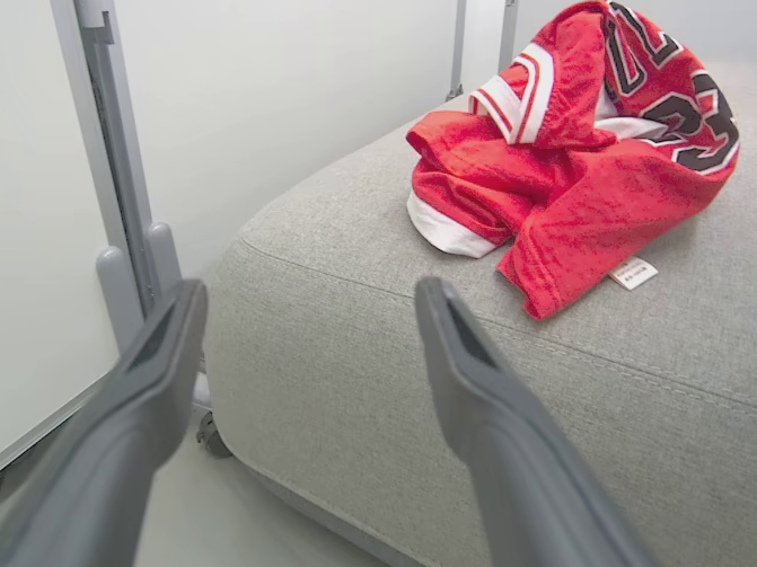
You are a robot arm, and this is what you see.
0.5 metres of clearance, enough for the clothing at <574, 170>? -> Yes
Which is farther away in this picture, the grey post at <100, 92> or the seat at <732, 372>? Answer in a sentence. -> For the grey post at <100, 92> versus the seat at <732, 372>, the deeper object is the grey post.
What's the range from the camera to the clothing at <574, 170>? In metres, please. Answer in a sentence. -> From where the picture was taken, the clothing at <574, 170> is about 0.361 metres away.
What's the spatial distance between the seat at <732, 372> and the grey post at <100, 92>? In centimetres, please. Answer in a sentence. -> Measured point to point, the seat at <732, 372> and the grey post at <100, 92> are 62.7 centimetres apart.
